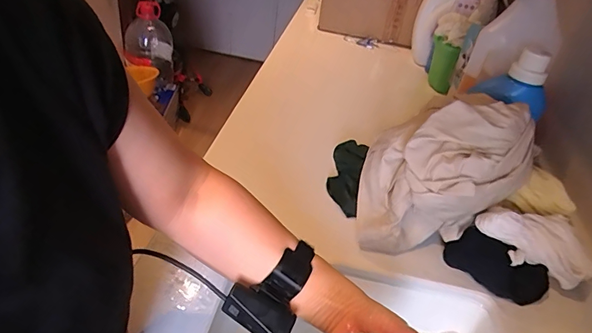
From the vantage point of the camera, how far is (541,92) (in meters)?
0.699

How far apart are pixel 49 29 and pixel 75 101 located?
4.6 cm

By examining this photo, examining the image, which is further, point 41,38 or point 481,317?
point 481,317

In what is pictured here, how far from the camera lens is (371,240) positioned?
22.25 inches

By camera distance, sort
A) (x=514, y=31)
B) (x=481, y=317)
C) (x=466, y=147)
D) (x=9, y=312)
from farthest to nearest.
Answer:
1. (x=514, y=31)
2. (x=481, y=317)
3. (x=466, y=147)
4. (x=9, y=312)

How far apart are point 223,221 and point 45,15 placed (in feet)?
0.771

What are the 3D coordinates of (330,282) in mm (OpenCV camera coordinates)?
(35, 120, 434)

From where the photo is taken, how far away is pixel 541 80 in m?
0.690

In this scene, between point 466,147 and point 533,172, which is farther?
point 533,172

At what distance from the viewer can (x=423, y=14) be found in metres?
1.248

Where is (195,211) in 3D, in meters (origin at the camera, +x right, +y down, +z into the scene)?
(-0.099, 0.044, 0.412)

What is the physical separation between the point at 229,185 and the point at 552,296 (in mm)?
466

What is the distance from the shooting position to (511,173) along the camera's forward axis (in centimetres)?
53.2

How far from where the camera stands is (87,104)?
0.936ft

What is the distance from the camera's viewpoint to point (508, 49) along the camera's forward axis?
0.733m

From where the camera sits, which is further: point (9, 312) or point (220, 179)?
point (220, 179)

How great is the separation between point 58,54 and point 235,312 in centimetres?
26.9

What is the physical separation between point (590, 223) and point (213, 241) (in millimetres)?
530

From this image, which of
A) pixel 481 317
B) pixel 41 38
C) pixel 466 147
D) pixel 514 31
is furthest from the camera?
pixel 514 31

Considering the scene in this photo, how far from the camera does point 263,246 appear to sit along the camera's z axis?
424 millimetres

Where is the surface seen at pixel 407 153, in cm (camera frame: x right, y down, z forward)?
(14.3, -1.7, 53.3)

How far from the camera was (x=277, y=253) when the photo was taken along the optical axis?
0.425 m

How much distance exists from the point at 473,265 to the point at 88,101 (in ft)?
1.675
